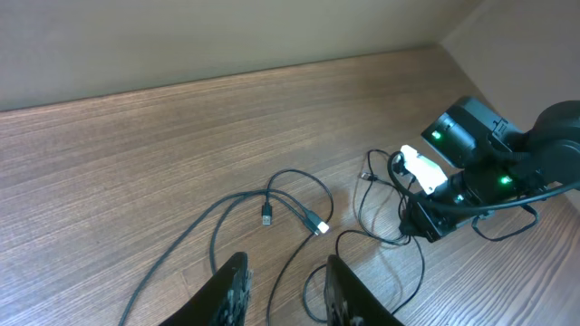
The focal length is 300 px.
Prompt: From fingertips to the small plug @ <266, 207>, what's the distance? Reply in plain English.
Response: The distance separating the small plug @ <266, 207> from the fingertips is 355 millimeters.

